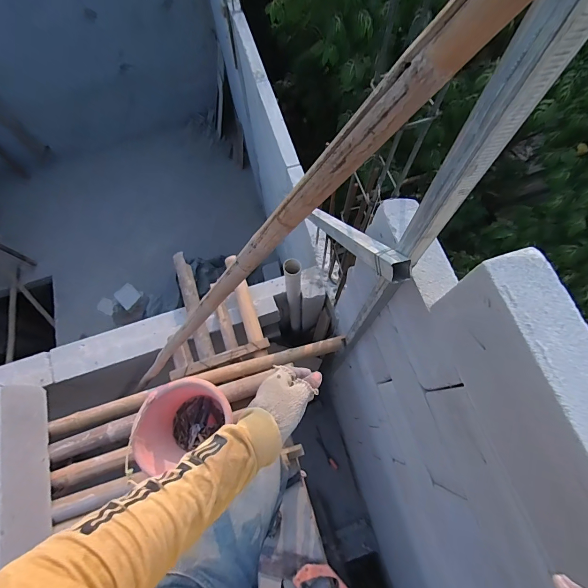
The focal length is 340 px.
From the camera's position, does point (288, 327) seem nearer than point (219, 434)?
No

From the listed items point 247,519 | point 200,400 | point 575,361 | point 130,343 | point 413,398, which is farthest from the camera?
point 130,343

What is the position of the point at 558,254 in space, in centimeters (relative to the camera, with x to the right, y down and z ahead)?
(162.4, -24.0, 210.6)

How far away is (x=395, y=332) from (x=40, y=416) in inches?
46.86

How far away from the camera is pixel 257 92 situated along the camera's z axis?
1.781 meters

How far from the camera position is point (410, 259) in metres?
0.545

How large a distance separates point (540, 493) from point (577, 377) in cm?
18.8

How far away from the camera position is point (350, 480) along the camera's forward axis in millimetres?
2515

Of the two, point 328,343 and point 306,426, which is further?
point 306,426

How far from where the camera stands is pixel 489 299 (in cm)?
42.0

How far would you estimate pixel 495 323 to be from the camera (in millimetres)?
425

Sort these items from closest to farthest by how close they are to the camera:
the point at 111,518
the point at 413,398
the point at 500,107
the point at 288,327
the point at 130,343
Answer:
the point at 500,107
the point at 111,518
the point at 413,398
the point at 130,343
the point at 288,327

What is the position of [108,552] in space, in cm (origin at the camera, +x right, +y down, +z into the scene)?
(-16.1, 22.5, 29.9)

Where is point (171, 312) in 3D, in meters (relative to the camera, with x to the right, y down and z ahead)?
(-0.525, 0.082, 1.475)

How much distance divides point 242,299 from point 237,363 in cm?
26.2

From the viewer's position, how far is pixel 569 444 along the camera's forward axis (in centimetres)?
36.3

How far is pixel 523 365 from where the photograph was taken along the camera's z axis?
0.396 metres

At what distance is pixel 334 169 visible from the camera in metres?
0.305

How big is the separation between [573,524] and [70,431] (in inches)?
53.49

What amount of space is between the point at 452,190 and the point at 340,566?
2762 millimetres

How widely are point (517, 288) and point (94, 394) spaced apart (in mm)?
1495

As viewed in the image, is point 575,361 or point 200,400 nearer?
point 575,361

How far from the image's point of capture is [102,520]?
320mm
